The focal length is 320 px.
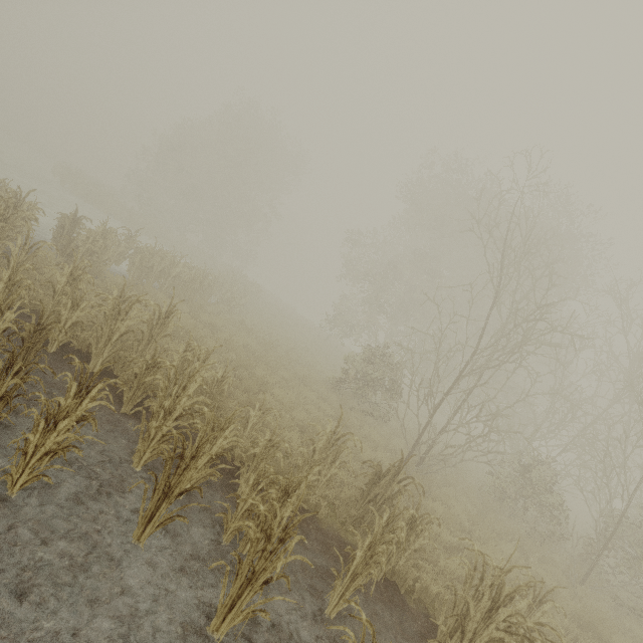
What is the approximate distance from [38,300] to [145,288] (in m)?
6.41

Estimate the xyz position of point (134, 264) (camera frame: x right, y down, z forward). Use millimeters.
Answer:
(-7499, -2272, 12867)

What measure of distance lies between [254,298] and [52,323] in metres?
20.7

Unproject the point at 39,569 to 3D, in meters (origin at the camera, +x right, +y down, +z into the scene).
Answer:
(-2.73, 2.40, 3.12)

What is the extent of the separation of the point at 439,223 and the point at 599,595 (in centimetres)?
1963

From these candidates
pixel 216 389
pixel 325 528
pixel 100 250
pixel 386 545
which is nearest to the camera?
pixel 386 545

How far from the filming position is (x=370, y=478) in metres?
6.04

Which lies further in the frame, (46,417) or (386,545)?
(386,545)

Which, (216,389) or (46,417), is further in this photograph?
(216,389)

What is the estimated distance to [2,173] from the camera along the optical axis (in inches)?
776

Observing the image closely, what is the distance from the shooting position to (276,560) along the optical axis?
3156 millimetres

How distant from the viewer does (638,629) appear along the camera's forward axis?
8078 millimetres

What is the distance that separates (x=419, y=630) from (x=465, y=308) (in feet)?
74.9

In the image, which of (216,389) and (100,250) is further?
(100,250)

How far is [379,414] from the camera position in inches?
533

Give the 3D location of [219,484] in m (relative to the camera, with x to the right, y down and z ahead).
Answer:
(-1.73, 2.77, 5.45)

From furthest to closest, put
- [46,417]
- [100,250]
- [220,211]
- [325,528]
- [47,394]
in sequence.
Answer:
[220,211]
[100,250]
[325,528]
[47,394]
[46,417]

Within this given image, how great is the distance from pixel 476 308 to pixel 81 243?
80.1 ft

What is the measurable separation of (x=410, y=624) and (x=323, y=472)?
8.30 feet

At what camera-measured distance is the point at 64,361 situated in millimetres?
6160

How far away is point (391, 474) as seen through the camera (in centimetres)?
619
